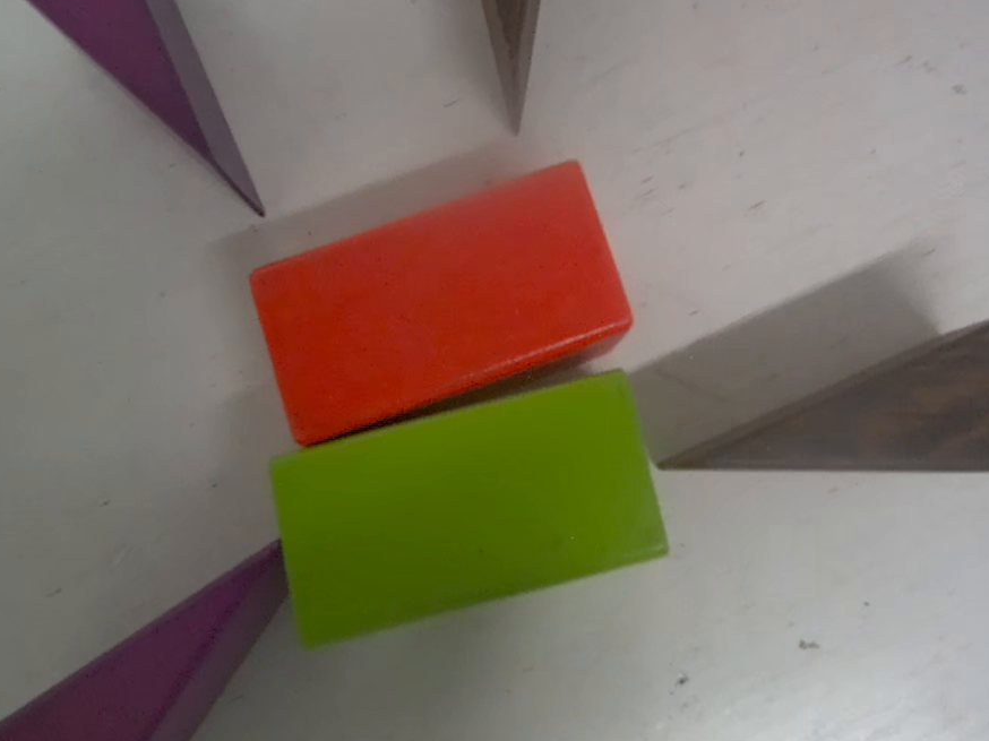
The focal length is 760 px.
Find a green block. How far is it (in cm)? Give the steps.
Position in the image: (463, 501)
Endpoints: (286, 554), (648, 460)
Size in the image = sqrt((648 - 286)^2 + (554 - 460)^2) = 374 px
Physical size ≈ 6.0 cm
Distance = focal length * physical size / size in the image = 760 * 6.0 / 374 = 12.2 cm
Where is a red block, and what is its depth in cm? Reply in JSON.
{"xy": [438, 304], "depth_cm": 12.8}
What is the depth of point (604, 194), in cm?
15.9
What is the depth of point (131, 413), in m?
0.154
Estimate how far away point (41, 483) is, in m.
0.152
